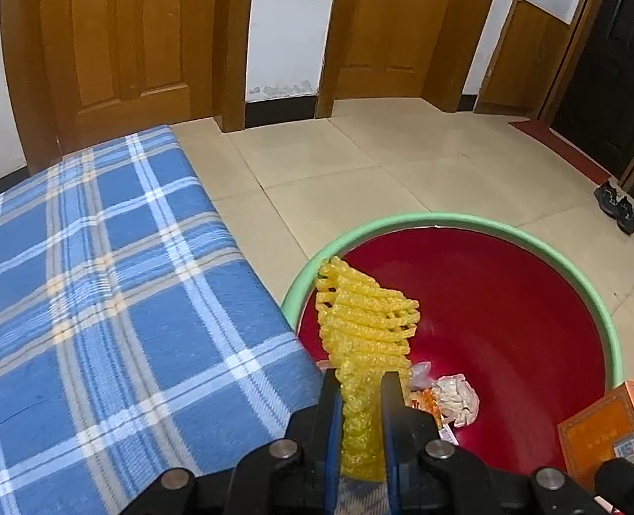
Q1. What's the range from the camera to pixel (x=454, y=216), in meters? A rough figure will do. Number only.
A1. 0.28

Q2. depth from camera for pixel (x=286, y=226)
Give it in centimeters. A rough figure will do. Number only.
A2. 109

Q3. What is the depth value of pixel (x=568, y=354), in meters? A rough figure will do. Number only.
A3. 0.23

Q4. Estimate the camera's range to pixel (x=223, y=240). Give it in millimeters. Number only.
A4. 213

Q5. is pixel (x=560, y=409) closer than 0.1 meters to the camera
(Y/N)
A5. N

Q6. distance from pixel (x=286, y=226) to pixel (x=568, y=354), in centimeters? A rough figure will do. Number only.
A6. 92

